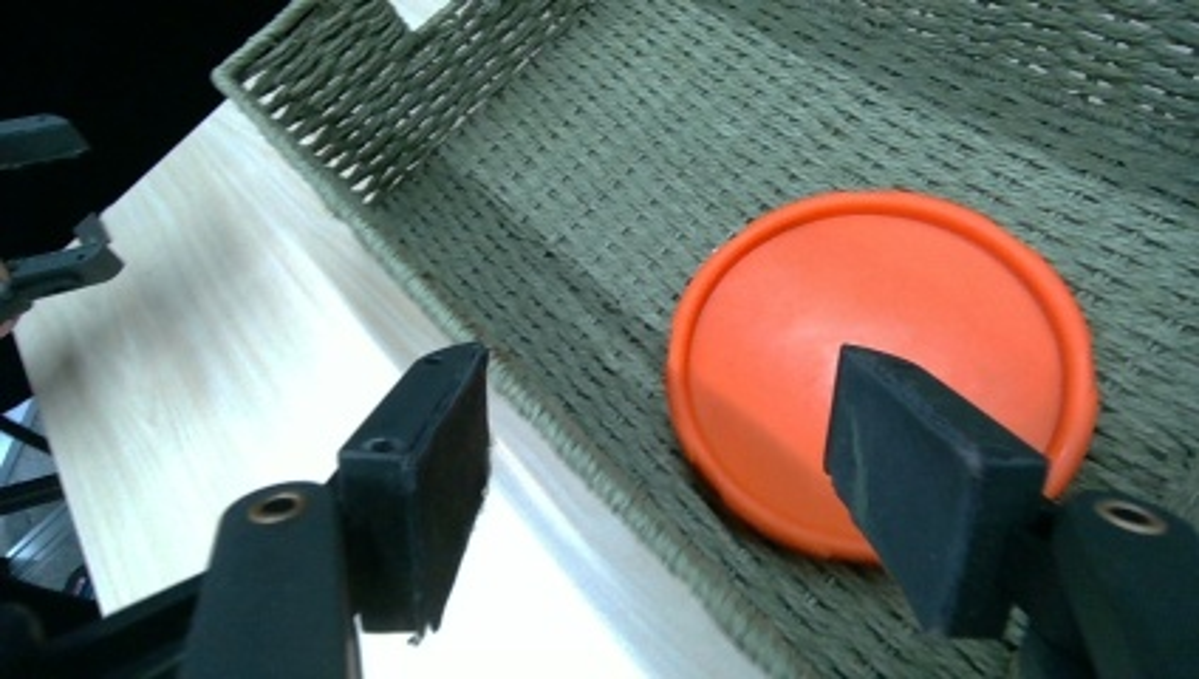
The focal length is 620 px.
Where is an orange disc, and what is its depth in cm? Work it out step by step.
Position in the image: (889, 273)
Opposite edges: (682, 438), (1069, 296)
Span in pixels = sqrt((1069 - 682)^2 + (438 - 296)^2) = 412 px
True span: about 14.7 cm
Depth = focal length * true span / span in pixels = 620 * 14.7 / 412 = 22.1 cm
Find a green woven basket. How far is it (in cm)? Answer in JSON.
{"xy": [544, 142], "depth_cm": 35.6}
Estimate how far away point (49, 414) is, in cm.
41.4
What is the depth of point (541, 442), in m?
0.288
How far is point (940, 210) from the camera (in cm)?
24.2
